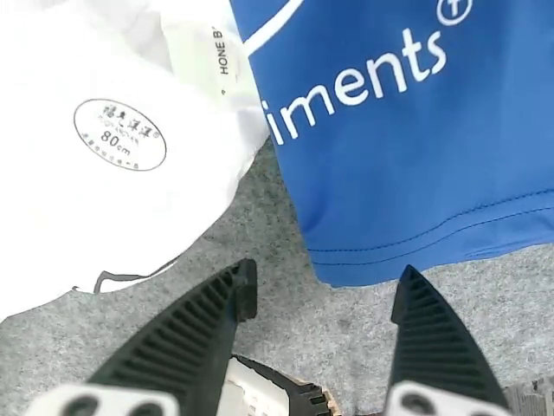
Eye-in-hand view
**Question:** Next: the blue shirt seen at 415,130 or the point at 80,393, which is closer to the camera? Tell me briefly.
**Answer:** The nearer one is the point at 80,393.

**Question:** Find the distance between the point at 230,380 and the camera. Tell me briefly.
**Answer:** Depth: 10.3 inches.

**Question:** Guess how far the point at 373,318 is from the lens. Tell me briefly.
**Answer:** It's about 10.0 inches away.

